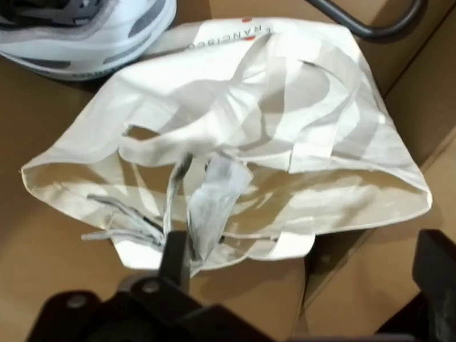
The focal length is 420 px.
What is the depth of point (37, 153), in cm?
47.9
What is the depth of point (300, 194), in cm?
42.6
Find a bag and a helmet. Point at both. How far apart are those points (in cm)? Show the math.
Bag: pixel (232, 144), depth ≈ 37.0 cm
Helmet: pixel (72, 39), depth ≈ 47.2 cm
Offset across the image ≈ 22.3 cm
Depth offset = 47.2 - 37.0 = 10.2 cm
Straight-line distance = √(offset across the image² + depth offset²) = √(22.3² + 10.2²) = 24.5 cm
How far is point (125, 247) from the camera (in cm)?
38.6
